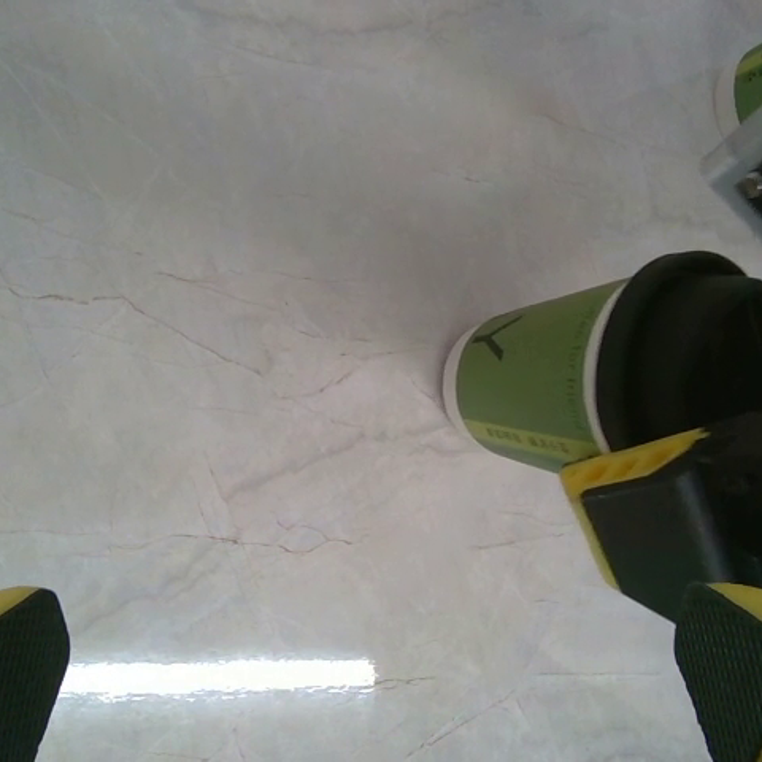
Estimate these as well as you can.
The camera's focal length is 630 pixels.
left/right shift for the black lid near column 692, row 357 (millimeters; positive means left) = -94
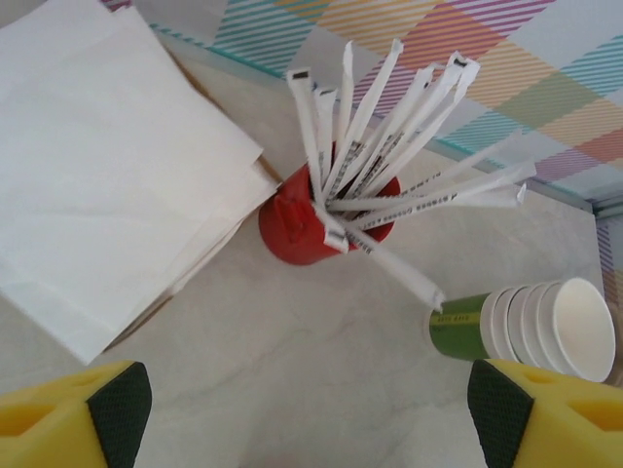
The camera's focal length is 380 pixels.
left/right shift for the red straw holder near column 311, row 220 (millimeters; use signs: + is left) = -5
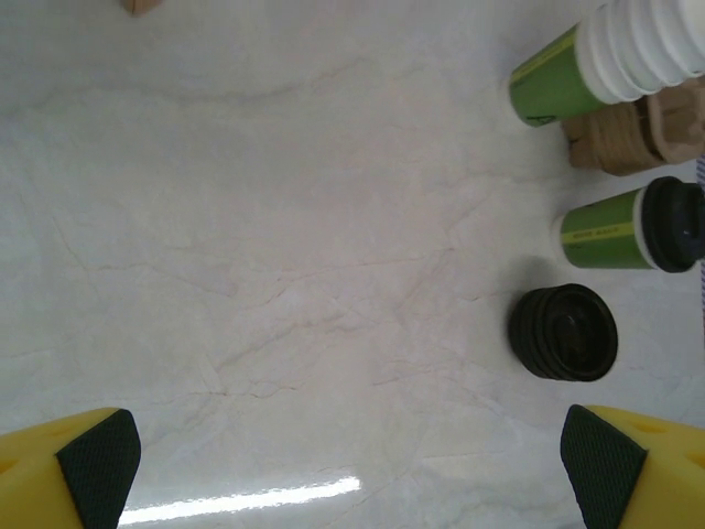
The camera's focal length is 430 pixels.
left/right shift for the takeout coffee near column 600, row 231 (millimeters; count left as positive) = -248
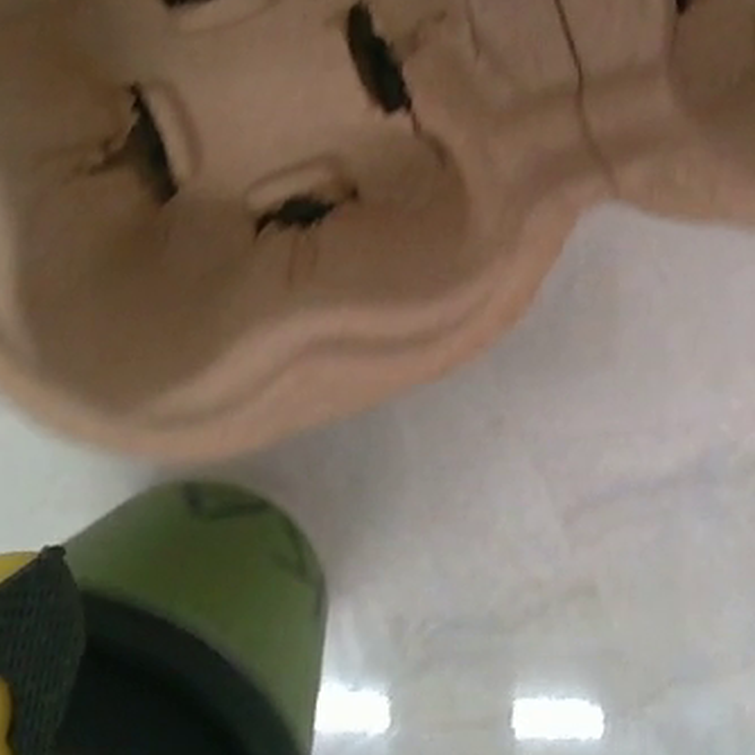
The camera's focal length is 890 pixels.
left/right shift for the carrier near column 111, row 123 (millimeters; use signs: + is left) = 71
